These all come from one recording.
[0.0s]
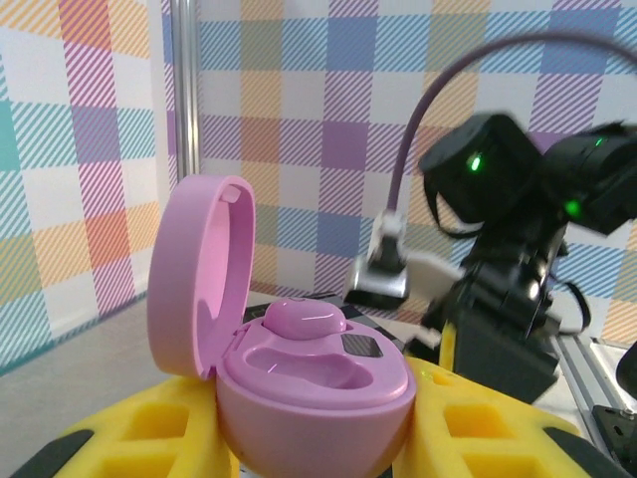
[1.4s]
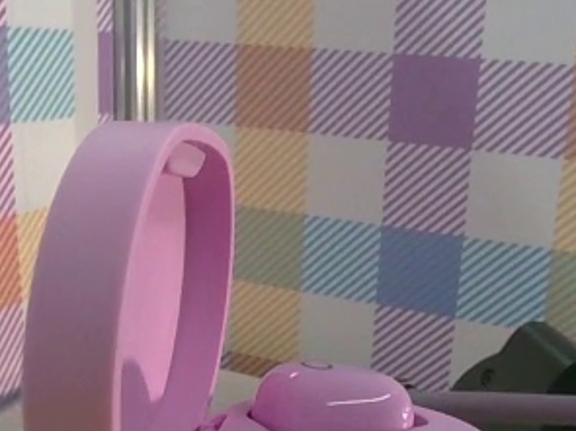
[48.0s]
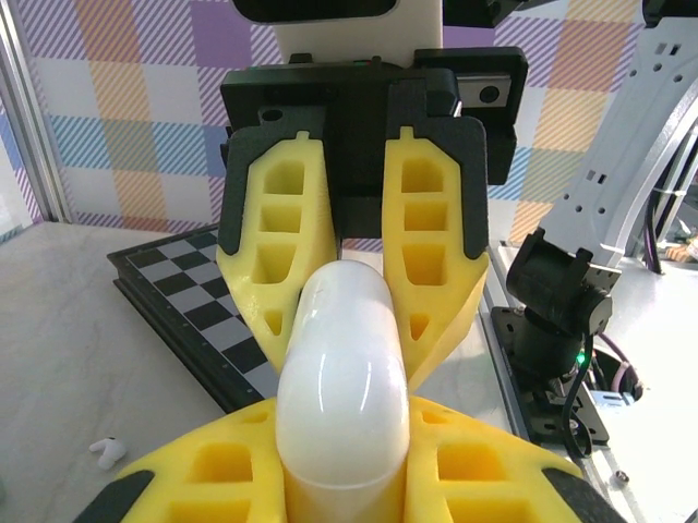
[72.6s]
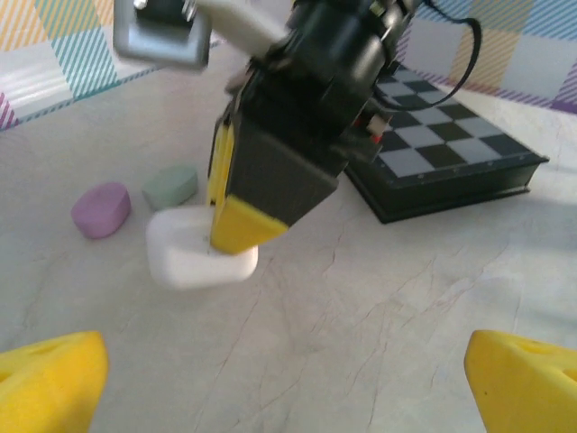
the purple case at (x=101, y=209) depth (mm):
315
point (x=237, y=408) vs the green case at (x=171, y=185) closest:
point (x=237, y=408)
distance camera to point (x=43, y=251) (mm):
311
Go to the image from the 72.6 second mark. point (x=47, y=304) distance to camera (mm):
271
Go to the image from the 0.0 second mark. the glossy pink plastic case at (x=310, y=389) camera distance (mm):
63
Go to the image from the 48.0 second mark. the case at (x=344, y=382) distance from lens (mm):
63
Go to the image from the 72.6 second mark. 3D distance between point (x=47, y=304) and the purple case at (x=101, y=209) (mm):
89
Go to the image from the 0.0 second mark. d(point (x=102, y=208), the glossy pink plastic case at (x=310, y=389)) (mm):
703
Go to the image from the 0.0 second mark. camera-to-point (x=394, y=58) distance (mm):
671
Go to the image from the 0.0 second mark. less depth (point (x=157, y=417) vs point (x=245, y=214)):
point (x=157, y=417)
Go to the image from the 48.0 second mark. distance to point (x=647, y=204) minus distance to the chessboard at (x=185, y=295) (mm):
162
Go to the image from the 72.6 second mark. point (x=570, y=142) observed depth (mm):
459
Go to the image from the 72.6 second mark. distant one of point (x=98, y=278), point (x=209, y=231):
point (x=98, y=278)
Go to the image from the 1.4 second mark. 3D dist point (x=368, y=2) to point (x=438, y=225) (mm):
233
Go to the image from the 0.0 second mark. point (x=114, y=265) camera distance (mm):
704
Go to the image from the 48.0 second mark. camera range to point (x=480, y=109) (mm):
134
